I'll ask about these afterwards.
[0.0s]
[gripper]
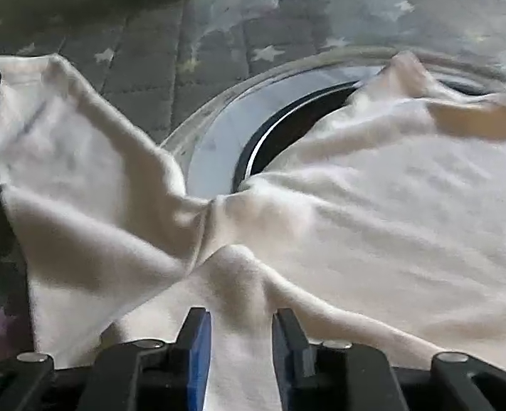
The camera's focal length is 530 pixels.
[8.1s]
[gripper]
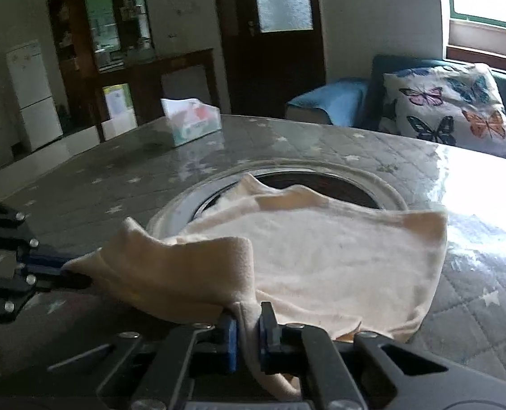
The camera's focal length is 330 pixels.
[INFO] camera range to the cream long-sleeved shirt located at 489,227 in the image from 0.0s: 25.9 centimetres.
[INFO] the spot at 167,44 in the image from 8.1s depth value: 271.6 centimetres.
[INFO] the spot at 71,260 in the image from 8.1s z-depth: 23.6 centimetres.
